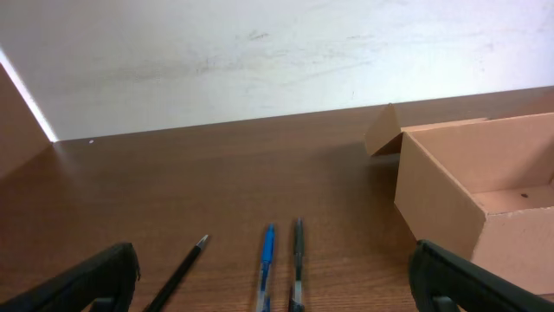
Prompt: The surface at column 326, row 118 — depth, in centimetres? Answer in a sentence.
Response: Seen from the camera, the surface at column 326, row 118 lies at a depth of 58.4 centimetres.

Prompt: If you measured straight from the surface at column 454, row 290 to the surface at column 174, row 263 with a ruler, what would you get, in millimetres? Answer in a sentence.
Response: The surface at column 174, row 263 lies at a distance from the surface at column 454, row 290 of about 294 millimetres.

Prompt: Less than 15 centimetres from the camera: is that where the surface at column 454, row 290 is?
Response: Yes

